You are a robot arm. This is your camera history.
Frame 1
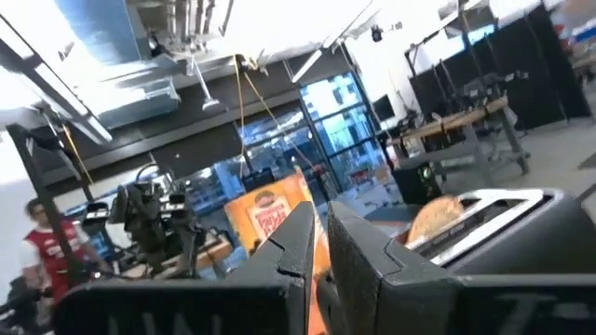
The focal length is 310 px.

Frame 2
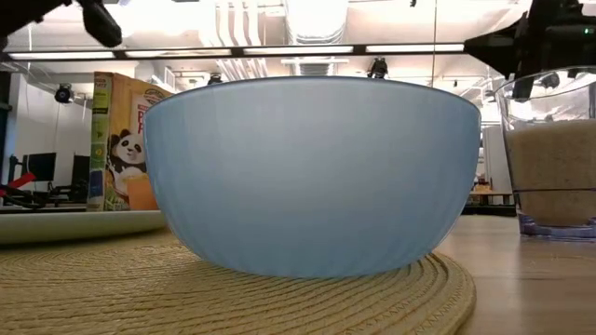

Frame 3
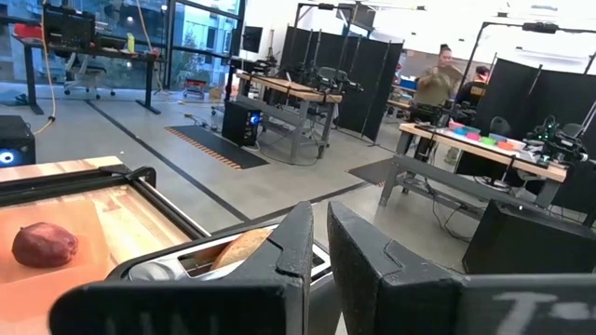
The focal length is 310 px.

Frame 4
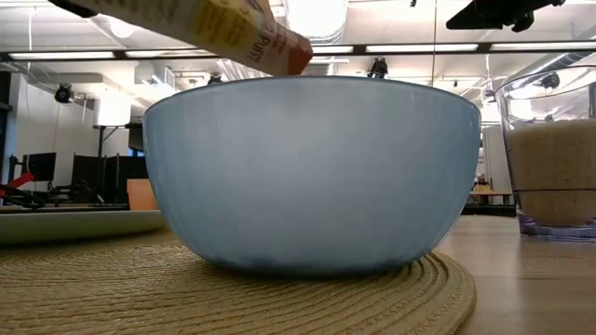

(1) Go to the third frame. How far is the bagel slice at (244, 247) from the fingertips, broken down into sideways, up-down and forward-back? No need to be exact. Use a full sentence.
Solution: Along the gripper's own axes, the bagel slice at (244, 247) is offset from the fingertips by 6 cm left, 13 cm down and 17 cm forward.
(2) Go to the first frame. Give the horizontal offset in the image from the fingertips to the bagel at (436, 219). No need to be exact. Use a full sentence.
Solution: I need to move sideways to line up with the bagel at (436, 219), and the move is 13 cm right.
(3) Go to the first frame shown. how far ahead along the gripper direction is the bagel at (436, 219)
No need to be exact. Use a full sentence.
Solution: For the fingertips to be even with the bagel at (436, 219), the arm must advance 17 cm.
